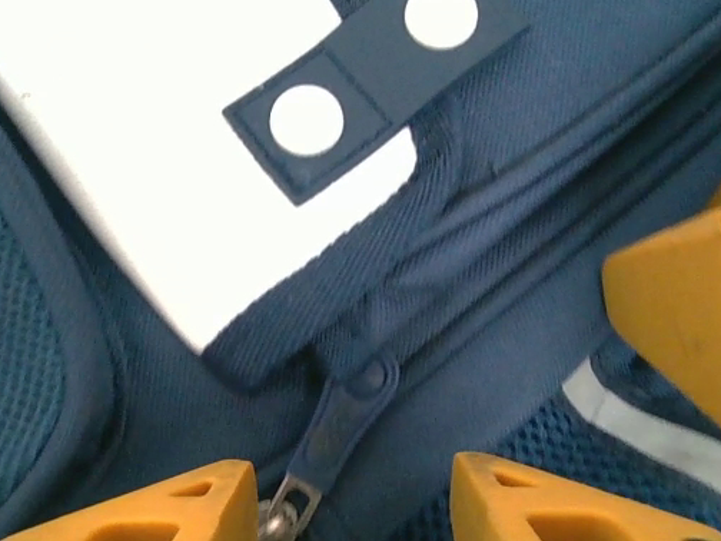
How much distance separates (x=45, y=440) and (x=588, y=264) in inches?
4.33

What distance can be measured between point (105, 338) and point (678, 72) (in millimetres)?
126

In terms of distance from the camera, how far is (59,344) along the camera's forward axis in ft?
0.301

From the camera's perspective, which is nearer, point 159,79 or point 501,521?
point 501,521

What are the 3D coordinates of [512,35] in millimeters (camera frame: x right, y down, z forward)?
(30, -47, 111)

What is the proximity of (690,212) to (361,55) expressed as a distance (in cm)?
8.1

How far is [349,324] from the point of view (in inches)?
4.07

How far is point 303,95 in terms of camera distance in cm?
10.6

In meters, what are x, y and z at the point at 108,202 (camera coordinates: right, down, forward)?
(-0.046, -0.012, 0.101)

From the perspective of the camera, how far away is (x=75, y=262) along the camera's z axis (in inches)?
3.83

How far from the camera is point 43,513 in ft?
0.295

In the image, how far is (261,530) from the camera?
0.326 ft

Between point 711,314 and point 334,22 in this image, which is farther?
point 334,22

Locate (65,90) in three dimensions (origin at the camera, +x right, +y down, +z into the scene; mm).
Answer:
(-56, -34, 104)

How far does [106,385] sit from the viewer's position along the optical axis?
0.310ft

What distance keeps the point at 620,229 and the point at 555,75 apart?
37 mm

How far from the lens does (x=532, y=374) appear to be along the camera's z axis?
11.9 cm

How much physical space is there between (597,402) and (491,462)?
0.052 m

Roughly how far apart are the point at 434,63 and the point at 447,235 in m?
0.034

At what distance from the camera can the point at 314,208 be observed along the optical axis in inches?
4.05
